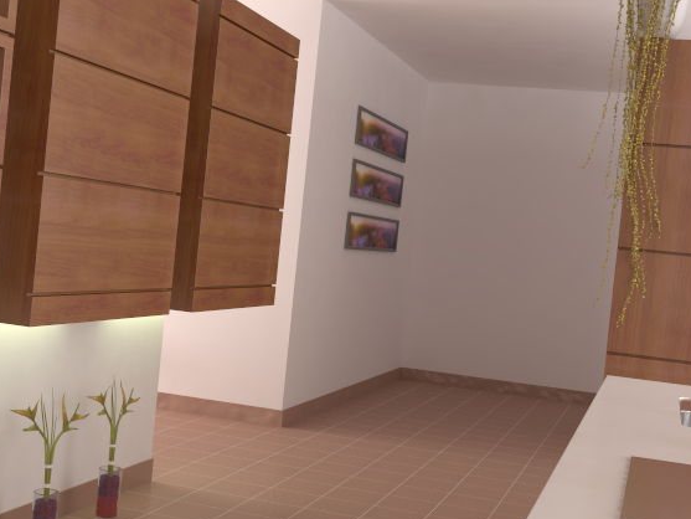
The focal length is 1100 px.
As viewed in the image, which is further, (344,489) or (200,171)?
(344,489)

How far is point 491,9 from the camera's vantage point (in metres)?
6.23

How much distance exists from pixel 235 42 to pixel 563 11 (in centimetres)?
254

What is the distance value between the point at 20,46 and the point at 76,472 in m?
1.76

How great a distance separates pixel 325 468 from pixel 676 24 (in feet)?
8.64

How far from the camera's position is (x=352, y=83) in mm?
7094

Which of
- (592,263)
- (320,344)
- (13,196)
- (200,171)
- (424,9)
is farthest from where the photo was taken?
(592,263)

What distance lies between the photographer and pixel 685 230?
4136 millimetres

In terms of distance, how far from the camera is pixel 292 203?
21.0ft

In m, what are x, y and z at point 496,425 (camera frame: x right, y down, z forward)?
(1.00, 1.10, 7.30)

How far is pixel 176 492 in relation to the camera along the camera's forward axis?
461 cm

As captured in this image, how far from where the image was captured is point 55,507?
3.61 metres

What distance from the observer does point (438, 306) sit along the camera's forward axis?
9186 mm

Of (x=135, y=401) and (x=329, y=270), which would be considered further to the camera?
(x=329, y=270)

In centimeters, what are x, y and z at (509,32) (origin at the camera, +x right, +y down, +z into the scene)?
(101, -140, 684)

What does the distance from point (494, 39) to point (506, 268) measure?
2478 millimetres

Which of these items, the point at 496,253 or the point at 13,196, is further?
the point at 496,253

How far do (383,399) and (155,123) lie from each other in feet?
15.2

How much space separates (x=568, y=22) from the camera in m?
6.39

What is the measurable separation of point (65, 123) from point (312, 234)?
139 inches

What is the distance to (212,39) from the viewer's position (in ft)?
13.5

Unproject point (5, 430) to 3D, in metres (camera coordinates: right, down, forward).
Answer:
(-1.14, 0.57, 3.65)

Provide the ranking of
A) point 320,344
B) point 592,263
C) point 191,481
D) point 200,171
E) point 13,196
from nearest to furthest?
1. point 13,196
2. point 200,171
3. point 191,481
4. point 320,344
5. point 592,263
